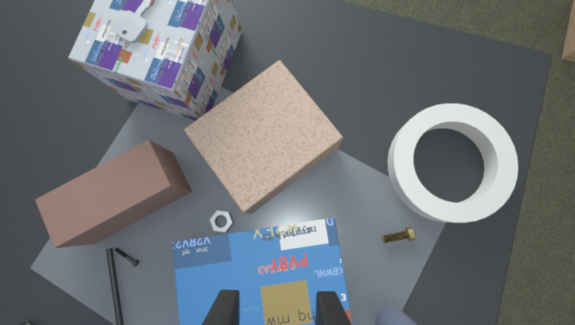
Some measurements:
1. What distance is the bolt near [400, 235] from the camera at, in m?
0.320
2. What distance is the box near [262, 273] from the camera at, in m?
0.293
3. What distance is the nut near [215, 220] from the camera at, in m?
0.332
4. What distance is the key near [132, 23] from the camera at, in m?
0.272
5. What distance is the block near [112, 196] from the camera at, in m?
0.290
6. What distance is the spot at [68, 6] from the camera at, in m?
0.390
